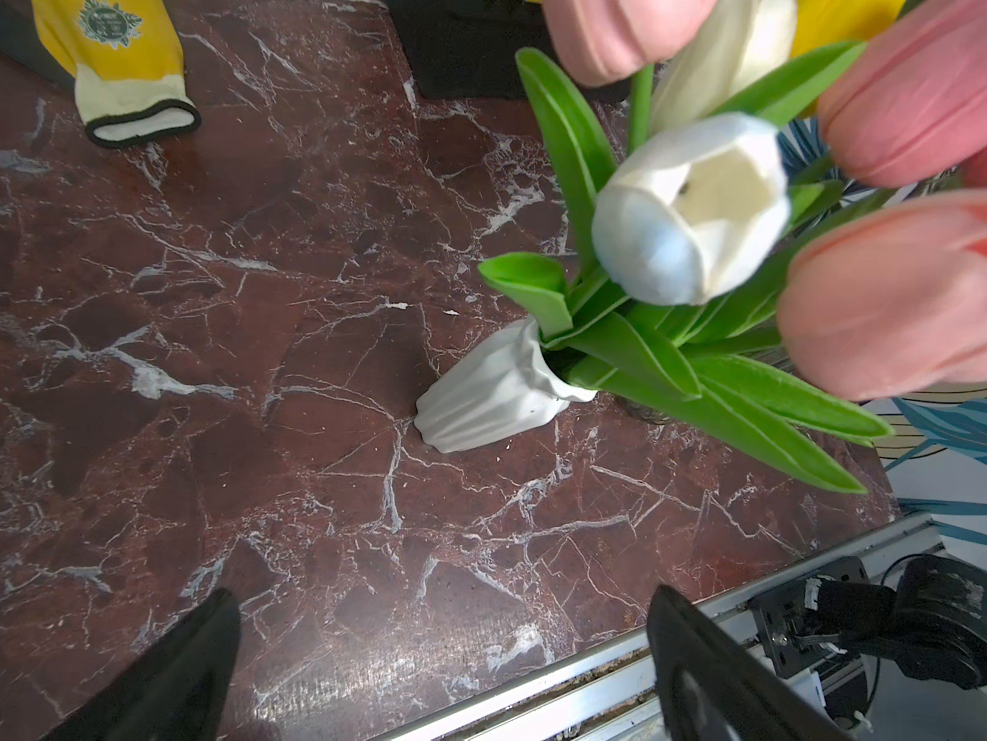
TCP line-up move for the green stem at x=638, y=101: 2.0 inches to the right; 3.8 inches up
depth of the green stem at x=638, y=101: 4.3 inches
the white vase side relative to gripper (left/right): right
the white vase along-axis offset from the fingertips: 5.4 inches
